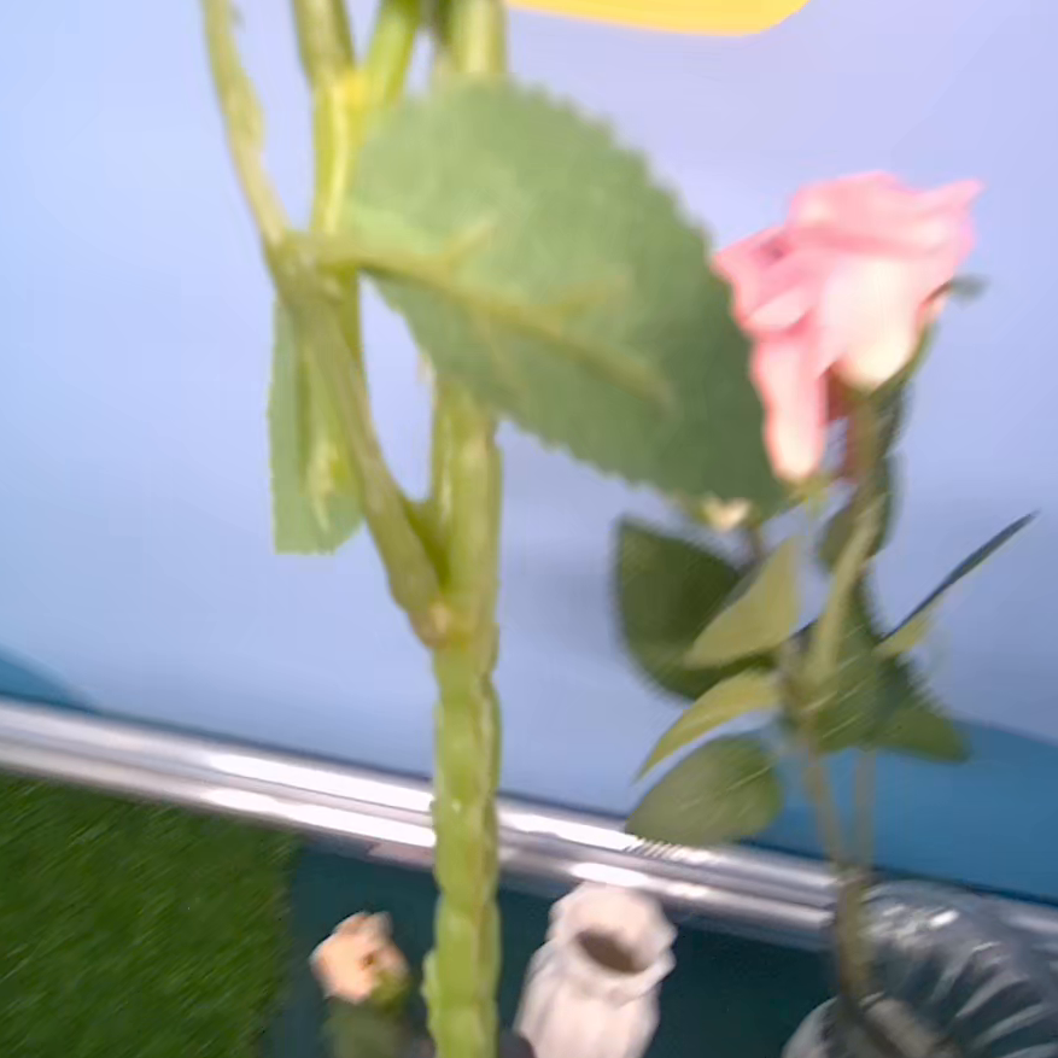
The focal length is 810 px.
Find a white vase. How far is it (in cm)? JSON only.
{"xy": [600, 964], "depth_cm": 37.7}
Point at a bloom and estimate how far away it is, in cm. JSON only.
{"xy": [841, 280], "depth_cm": 21.7}
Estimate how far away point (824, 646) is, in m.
0.245
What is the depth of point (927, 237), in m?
0.212
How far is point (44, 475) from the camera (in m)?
0.472
